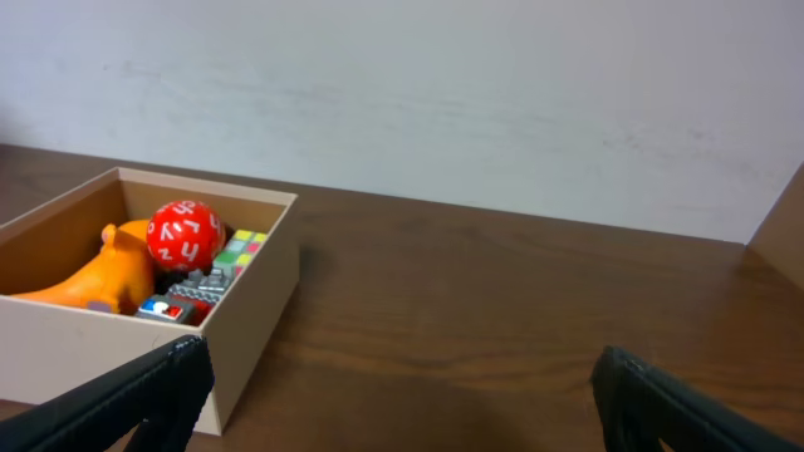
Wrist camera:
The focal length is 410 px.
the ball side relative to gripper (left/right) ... left
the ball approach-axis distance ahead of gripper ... 23.1 centimeters
